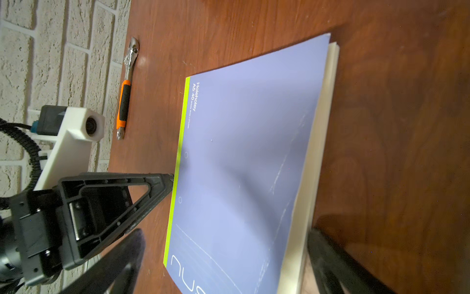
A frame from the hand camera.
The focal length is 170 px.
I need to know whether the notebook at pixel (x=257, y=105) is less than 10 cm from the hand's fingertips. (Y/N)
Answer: Y
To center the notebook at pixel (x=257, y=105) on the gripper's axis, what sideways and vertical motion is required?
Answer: right by 2.1 cm / up by 5.6 cm
